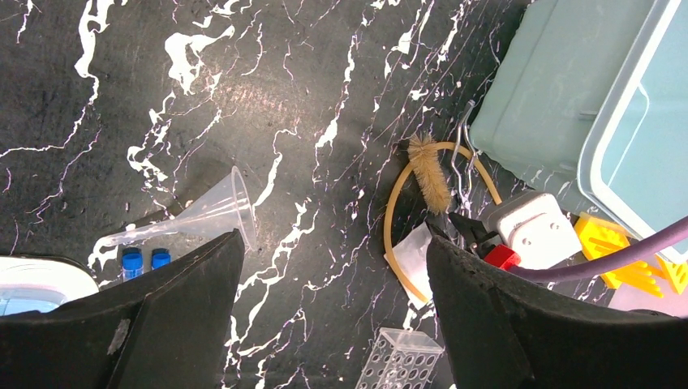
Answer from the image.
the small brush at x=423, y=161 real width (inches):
1.1
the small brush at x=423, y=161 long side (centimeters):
8.6
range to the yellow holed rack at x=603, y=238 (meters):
0.546
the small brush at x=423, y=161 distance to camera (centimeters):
35.5
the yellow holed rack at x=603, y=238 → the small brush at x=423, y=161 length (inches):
15.6
